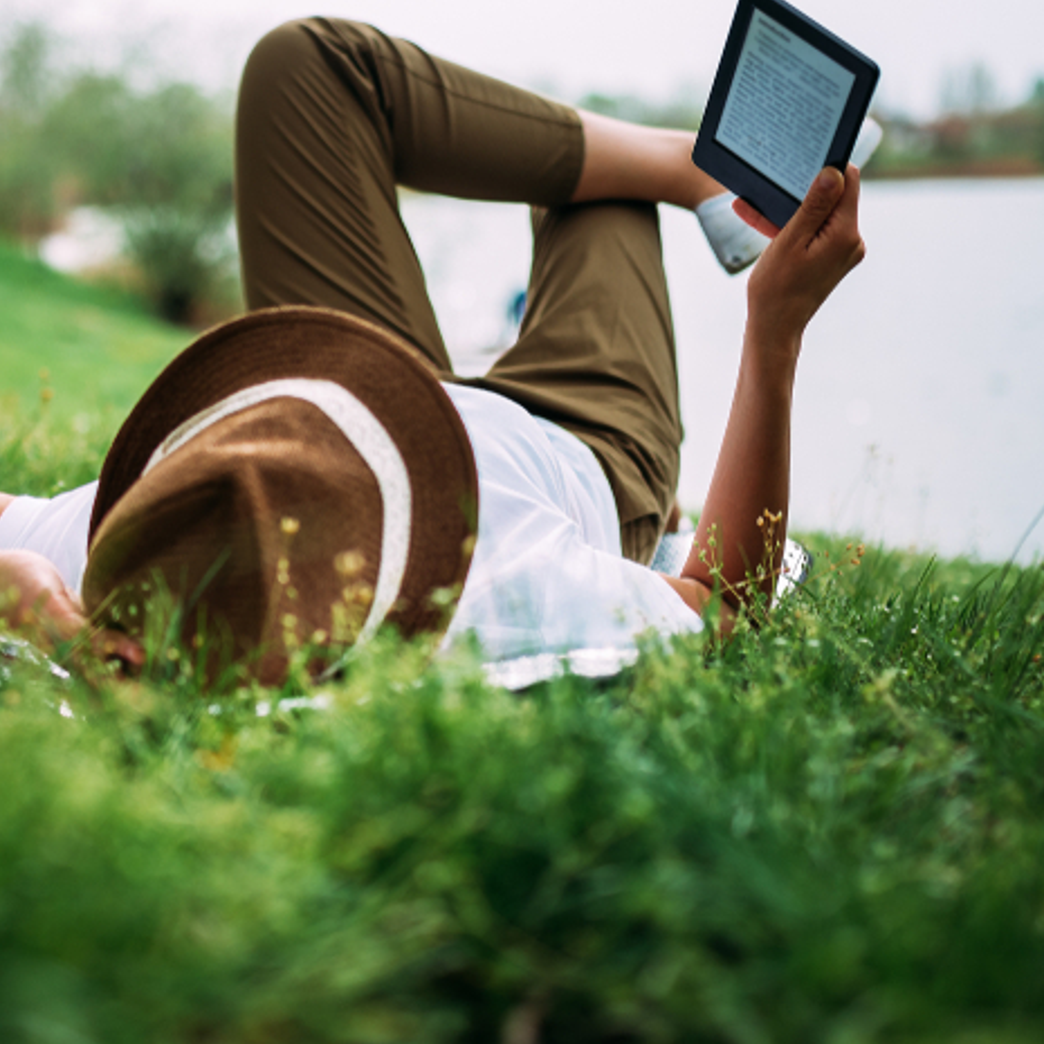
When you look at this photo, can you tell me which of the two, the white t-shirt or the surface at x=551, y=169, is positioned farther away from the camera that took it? surface at x=551, y=169
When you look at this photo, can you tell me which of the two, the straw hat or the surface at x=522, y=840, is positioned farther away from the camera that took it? straw hat
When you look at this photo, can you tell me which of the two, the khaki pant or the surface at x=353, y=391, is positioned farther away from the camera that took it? khaki pant
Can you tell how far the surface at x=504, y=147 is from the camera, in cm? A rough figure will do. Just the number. 132
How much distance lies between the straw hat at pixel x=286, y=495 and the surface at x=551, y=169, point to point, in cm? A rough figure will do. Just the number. 55
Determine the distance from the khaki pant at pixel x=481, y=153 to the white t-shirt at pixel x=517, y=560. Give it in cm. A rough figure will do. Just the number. 47
